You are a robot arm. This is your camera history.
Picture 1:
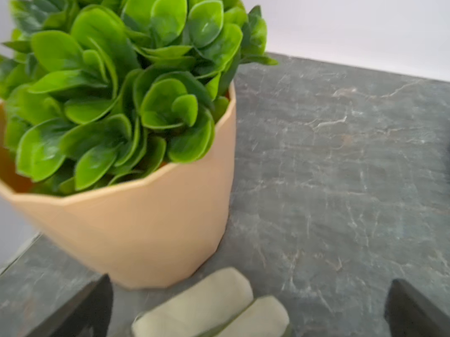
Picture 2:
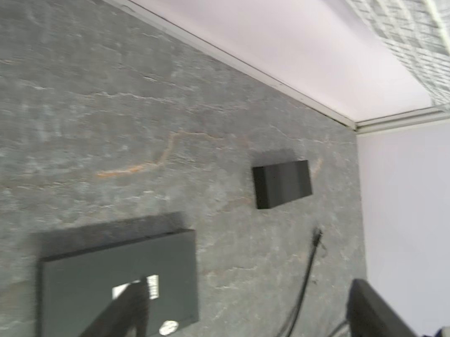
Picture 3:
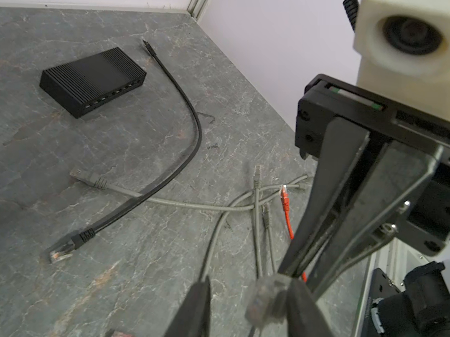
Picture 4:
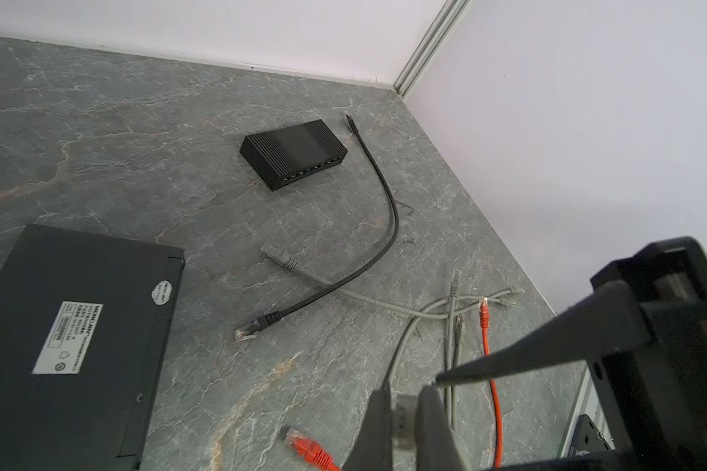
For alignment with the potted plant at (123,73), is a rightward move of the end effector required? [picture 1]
no
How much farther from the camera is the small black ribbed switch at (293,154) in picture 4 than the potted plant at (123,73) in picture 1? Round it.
31 cm
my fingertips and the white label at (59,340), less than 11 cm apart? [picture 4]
no
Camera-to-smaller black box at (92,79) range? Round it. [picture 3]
41 cm
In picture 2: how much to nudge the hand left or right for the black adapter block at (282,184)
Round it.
right by 7 cm
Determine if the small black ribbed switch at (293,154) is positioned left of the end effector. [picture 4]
yes
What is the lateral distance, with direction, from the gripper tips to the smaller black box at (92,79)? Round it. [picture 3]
left by 21 cm
